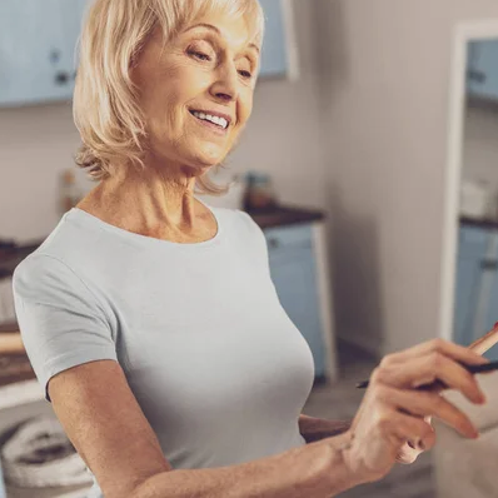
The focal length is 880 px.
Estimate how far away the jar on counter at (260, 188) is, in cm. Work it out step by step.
Opposite edges: (255, 171), (255, 210)
Real size ~ 14.9 cm
Size in the image = 210 - 171 = 39 px
Depth = focal length * real size / size in the image = 880 * 14.9 / 39 = 336.2 cm
